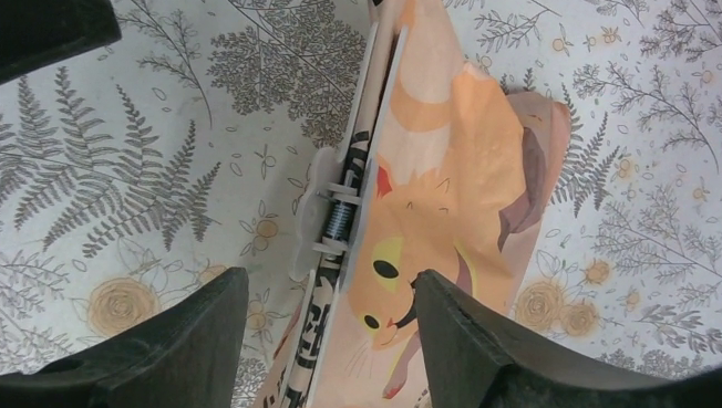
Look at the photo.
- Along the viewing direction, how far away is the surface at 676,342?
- The surface at 676,342 sits about 41.3 cm away.
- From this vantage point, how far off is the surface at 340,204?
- 17.0 cm from the camera.
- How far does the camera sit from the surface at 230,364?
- That's 12.2 cm.
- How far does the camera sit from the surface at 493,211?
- Depth: 27.2 cm.
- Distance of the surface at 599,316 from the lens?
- Looks like 38.4 cm.
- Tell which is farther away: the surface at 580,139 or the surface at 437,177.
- The surface at 580,139 is the farther one.
